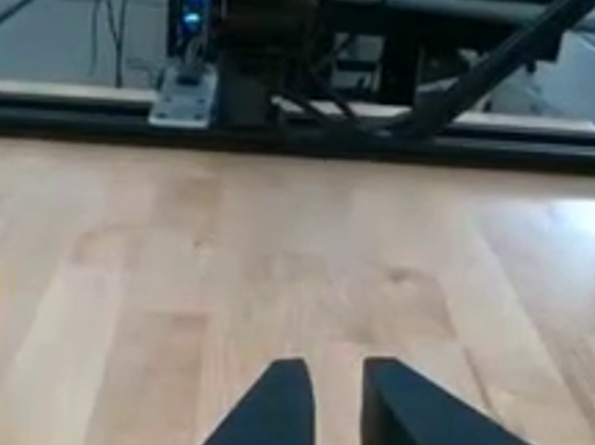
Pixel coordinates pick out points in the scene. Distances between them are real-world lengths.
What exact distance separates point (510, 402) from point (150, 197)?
0.320 meters

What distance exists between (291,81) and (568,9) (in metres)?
0.238

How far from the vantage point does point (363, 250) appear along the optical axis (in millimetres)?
610

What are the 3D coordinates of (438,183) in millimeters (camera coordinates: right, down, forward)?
(114, -31, 743)

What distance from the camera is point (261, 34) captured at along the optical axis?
0.736 m

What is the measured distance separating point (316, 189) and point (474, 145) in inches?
6.62

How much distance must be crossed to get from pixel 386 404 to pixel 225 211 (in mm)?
564

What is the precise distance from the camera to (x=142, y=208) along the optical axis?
2.097ft

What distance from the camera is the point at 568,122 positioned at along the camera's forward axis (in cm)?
89.3

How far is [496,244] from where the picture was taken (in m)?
0.635

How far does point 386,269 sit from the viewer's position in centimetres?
58.5

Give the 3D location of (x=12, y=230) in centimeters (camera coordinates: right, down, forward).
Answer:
(-19.1, 0.6, 58.9)

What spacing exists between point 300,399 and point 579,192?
70.7cm

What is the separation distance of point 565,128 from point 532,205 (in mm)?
166

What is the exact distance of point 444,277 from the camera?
1.900ft

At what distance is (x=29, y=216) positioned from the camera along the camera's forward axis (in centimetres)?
61.1

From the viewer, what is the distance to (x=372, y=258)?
597 mm

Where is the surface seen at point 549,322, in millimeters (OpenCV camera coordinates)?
(147, 59, 535)
